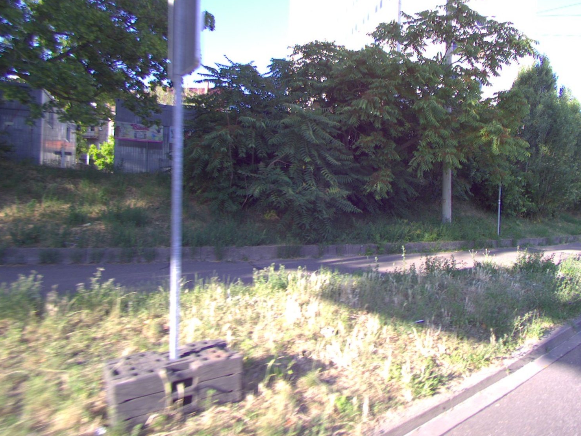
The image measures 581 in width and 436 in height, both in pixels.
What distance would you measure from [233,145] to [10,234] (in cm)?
544

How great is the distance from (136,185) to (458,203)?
14.1 metres

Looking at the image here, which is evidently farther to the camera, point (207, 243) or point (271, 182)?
point (271, 182)

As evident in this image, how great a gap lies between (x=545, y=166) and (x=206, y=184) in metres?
17.3

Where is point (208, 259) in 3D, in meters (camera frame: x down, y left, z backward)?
(0.92, 1.88, -9.17)

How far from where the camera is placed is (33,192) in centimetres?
1056

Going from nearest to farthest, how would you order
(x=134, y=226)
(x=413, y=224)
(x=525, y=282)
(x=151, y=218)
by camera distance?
(x=525, y=282), (x=134, y=226), (x=151, y=218), (x=413, y=224)

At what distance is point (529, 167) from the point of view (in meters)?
20.9

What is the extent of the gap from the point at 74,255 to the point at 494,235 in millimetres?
13041

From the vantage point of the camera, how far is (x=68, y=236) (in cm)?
853

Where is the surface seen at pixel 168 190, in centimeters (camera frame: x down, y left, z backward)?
(-81, 369, -1205)

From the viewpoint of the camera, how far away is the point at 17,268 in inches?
297

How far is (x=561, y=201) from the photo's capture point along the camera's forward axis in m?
21.7

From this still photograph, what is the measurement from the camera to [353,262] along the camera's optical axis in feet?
30.5

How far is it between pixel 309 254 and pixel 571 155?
1684cm

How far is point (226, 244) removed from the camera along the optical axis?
9.55 m

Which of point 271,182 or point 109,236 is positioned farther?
point 271,182

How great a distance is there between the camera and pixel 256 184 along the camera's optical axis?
1000cm

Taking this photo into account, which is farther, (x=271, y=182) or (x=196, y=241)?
(x=271, y=182)

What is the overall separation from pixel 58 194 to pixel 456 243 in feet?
39.3

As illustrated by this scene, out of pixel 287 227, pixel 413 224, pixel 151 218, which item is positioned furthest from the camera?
pixel 413 224

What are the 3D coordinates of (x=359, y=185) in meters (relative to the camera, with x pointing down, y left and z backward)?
(-0.96, -2.15, -12.08)

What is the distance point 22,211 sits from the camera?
9.88 meters
